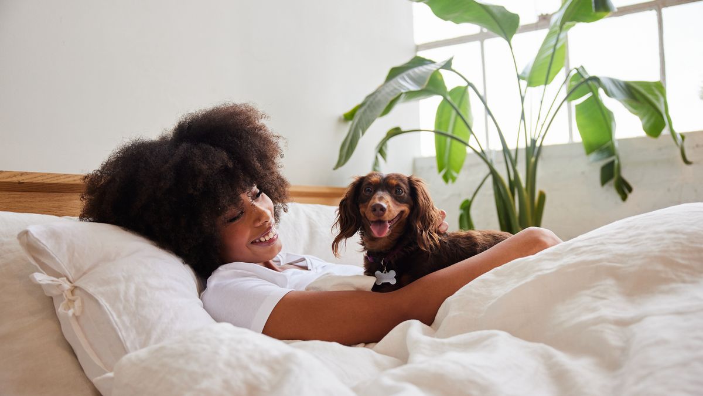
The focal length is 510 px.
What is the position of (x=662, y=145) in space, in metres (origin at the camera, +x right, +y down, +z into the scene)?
(1.98, -0.34, 3.27)

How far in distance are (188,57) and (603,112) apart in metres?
2.41

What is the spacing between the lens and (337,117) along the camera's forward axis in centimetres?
325

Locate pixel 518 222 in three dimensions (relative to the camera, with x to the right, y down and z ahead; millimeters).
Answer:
(991, 146, 3043)

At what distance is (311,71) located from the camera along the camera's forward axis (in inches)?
119

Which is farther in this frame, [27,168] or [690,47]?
[690,47]

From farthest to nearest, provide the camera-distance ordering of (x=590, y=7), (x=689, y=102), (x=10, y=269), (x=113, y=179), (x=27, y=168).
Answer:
(x=689, y=102) → (x=590, y=7) → (x=27, y=168) → (x=113, y=179) → (x=10, y=269)

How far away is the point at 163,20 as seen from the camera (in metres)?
2.03

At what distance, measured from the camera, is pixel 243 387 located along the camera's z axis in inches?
23.5

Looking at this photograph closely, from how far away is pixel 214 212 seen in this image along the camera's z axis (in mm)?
1331

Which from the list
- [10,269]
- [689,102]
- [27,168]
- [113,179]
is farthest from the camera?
[689,102]

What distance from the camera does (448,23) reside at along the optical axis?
4203 millimetres

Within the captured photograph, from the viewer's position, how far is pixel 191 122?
4.89ft

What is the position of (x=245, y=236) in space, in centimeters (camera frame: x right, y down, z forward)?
(-29, 10, 139)

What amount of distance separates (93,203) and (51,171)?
425 mm

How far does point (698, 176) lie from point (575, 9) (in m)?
1.43

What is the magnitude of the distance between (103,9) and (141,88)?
11.5 inches

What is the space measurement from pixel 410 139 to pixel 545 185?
1.10 meters

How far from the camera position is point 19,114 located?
4.93 ft

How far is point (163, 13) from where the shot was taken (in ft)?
6.66

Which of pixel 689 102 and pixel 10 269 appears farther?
pixel 689 102

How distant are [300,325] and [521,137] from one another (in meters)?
3.15

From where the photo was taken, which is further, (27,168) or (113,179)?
(27,168)
